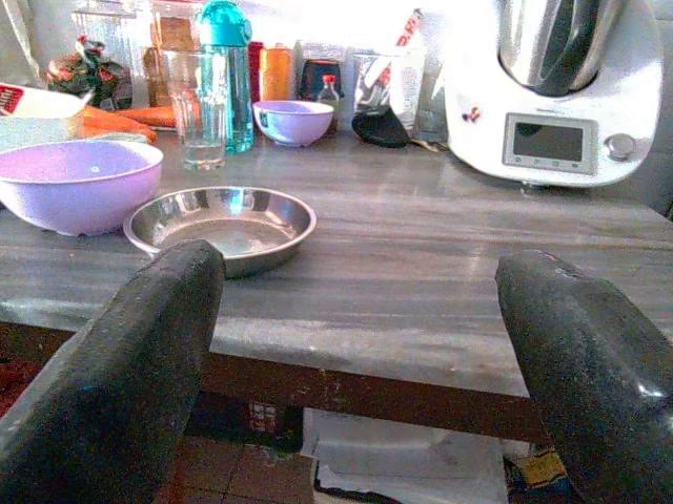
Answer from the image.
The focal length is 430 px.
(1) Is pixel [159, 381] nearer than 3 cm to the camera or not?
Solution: No
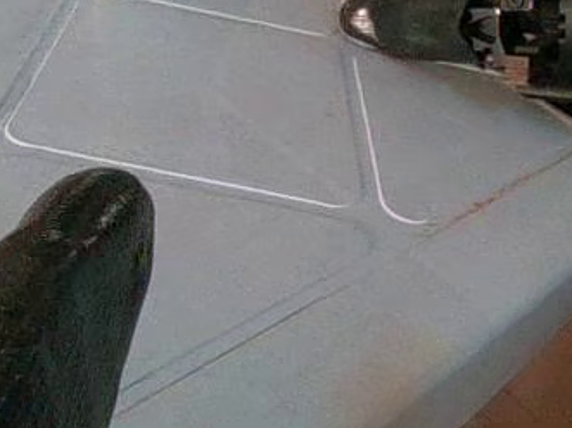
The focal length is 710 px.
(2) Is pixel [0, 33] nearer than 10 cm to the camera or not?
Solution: No
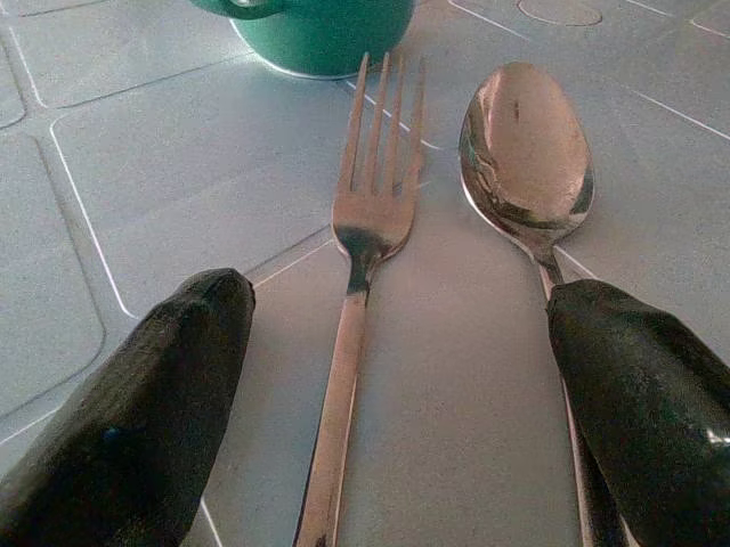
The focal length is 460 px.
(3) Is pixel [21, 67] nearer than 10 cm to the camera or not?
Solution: No
